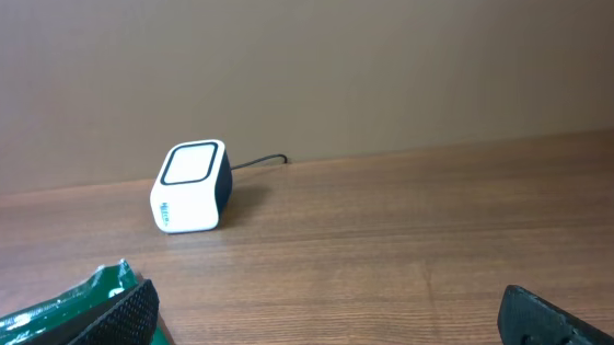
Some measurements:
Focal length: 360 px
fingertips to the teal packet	Left: 0.298 m, down: 0.202 m, forward: 0.164 m.
